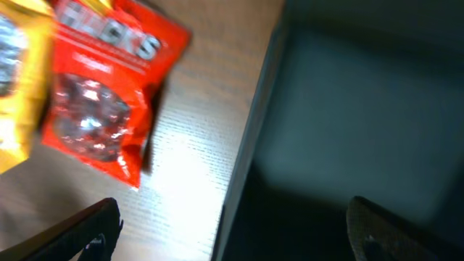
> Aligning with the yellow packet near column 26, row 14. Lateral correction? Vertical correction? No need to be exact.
left 0.18 meters, up 0.08 meters
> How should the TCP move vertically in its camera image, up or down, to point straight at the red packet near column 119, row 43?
up
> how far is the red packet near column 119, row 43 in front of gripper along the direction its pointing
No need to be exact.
0.14 meters
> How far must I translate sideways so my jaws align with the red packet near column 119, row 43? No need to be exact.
left 0.09 meters
